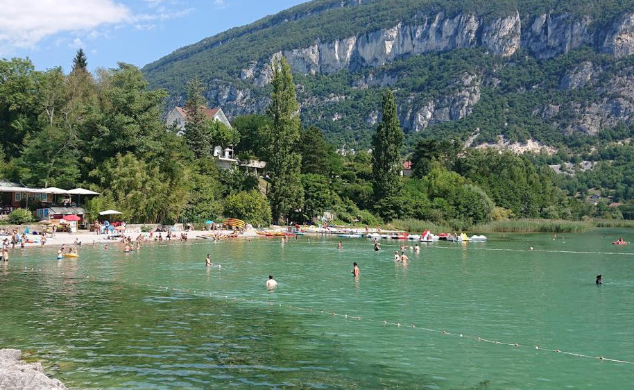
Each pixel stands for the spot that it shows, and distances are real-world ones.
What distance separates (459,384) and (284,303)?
12.0 meters

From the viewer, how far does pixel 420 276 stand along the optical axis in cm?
3710

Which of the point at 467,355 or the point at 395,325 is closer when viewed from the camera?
the point at 467,355

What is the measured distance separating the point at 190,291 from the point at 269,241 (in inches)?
1368

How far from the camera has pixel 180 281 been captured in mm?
31639

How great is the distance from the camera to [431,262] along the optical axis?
151 ft

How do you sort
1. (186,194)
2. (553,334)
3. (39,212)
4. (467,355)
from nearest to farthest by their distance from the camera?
(467,355) < (553,334) < (39,212) < (186,194)

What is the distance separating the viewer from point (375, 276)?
3678 centimetres

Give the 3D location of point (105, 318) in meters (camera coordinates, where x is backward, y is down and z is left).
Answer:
(-21.34, 4.46, 7.60)

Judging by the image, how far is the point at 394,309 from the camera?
2518cm

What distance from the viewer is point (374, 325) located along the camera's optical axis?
71.8 ft

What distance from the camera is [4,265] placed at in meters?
35.8

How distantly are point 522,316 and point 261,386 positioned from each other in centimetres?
1367

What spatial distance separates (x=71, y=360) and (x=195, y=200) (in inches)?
2227

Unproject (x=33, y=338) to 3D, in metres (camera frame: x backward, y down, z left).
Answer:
(-17.99, 4.39, 8.66)

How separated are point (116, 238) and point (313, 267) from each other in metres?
24.0

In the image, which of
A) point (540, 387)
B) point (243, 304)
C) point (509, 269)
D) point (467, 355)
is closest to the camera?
point (540, 387)

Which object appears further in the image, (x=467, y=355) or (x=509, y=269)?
(x=509, y=269)

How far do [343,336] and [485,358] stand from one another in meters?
4.50

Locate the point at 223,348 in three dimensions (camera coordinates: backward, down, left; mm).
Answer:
(-17530, 4452, 2741)

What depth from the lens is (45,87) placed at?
68.5 meters

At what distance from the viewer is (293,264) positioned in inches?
1645

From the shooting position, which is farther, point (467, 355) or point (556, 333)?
point (556, 333)
